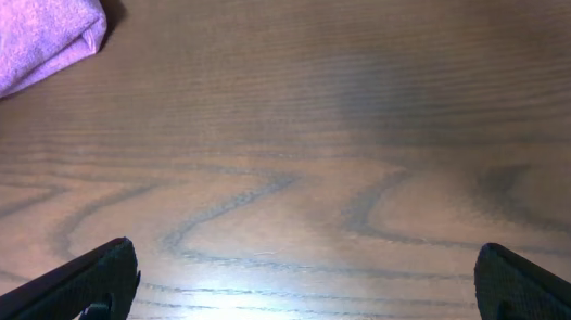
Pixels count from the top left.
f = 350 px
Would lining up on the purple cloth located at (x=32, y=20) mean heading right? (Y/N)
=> N
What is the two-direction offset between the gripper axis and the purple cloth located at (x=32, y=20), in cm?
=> 22.4 cm to the left; 4.2 cm up
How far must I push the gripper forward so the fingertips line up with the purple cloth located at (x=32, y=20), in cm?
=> 22.8 cm
